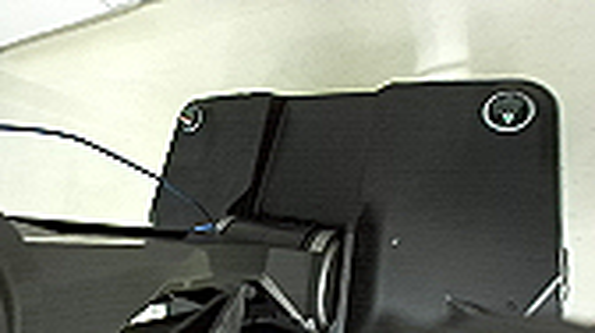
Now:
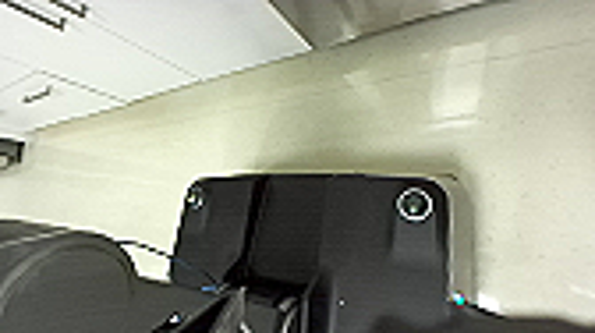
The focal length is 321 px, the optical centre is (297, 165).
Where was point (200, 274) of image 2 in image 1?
[195, 208]
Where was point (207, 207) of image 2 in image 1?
[205, 130]
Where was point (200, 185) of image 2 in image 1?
[196, 105]
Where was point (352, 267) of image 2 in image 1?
[413, 194]
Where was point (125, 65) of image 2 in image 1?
out of view
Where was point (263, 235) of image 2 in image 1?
[280, 164]
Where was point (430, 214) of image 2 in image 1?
[531, 121]
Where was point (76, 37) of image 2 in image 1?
out of view
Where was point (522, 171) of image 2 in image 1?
out of view
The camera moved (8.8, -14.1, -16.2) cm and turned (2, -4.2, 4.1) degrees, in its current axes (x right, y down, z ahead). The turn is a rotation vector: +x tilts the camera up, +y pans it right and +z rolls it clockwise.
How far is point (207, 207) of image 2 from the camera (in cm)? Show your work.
In image 1: (205, 130)
Lens distortion: small
Corrected for the turn = (205, 130) rotated by (-2, 4.2, -4.1) degrees = (228, 148)
Disparity in y = 148 - 207 = -59 px
Pixels from centre = 148 - 165 = -17 px
Depth = (focal length × move down - pixels from centre × move ahead) / disparity = (321 × (-14.1) - (-17) × (-16.2)) / (-59) = (-4526.1 - 275.4) / (-59) = -4801.5 / (-59) = 81.4 cm
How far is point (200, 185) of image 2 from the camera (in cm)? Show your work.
In image 1: (196, 105)
Lens distortion: small
Corrected for the turn = (196, 105) rotated by (-2, 4.2, -4.1) degrees = (218, 124)
Disparity in y = 124 - 185 = -61 px
Pixels from centre = 124 - 165 = -41 px
Depth = (focal length × move down - pixels from centre × move ahead) / disparity = (321 × (-14.1) - (-41) × (-16.2)) / (-61) = (-4526.1 - 664.2) / (-61) = -5190.3 / (-61) = 85.1 cm
